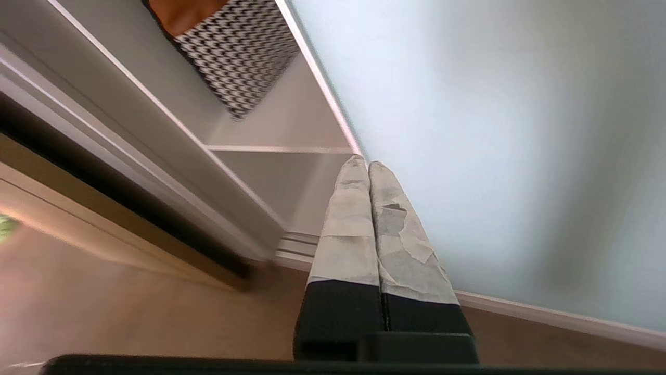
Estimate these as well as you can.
the door at (494,130) depth (from camera) (millimeters):
367
the point at (435,204) depth (from camera) (millimeters):
526
the point at (173,254) depth (from camera) (millimeters):
898
the point at (422,105) depth (from camera) (millimeters):
373
the point at (347,44) depth (from camera) (millimeters):
342
the point at (550,102) depth (from camera) (millimeters):
317
